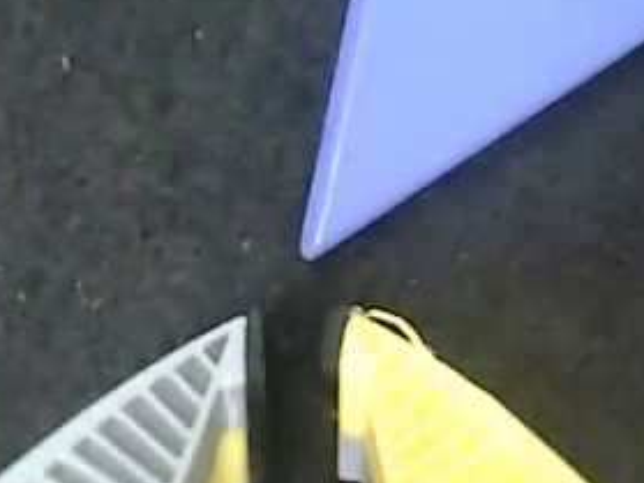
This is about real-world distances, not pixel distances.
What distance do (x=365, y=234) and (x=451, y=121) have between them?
18mm

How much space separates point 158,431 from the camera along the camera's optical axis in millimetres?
105

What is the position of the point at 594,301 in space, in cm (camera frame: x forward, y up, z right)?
(12.7, -0.7, 3.3)

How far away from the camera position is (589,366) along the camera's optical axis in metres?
0.129

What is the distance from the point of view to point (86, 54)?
11.6 centimetres

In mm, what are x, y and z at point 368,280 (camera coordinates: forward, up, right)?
(124, -5, 5)

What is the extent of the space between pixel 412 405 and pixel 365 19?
0.042 metres

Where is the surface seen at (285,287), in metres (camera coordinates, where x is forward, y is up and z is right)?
(0.124, -0.005, -0.004)

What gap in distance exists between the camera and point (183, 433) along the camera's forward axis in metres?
0.105

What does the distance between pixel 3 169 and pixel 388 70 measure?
45mm

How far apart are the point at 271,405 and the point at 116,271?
0.025 metres

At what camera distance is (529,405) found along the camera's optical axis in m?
0.130

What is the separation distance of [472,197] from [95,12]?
48 mm

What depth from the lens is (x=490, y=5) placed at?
0.371 ft

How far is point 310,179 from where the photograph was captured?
0.121 m

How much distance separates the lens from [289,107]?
0.119 metres

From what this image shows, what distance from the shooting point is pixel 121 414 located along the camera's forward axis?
0.106m

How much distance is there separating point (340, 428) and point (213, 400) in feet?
0.057
